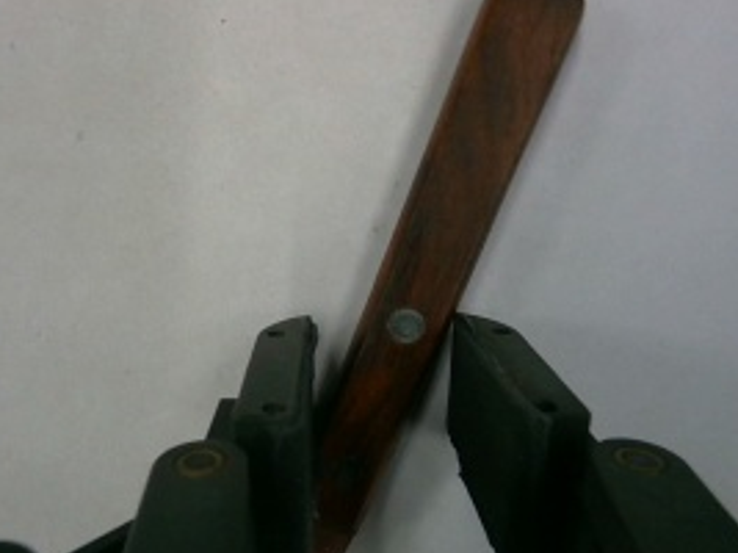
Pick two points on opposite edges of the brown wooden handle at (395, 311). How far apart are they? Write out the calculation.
Actual size ≈ 1.2 cm
Edges: (368, 300), (444, 333)
Size in the image = √((444 − 368)² + (333 − 300)²) = 83 px
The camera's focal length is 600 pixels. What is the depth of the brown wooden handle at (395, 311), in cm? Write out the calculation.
Distance = focal length × actual size ÷ size in the image = 600 × 1.2 ÷ 83 = 8.7 cm
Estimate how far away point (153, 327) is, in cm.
11.1
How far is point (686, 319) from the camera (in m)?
0.108
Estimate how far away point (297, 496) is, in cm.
6.9
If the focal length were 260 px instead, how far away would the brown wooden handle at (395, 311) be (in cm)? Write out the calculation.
Distance = focal length × actual size ÷ size in the image = 260 × 1.2 ÷ 83 = 3.8 cm
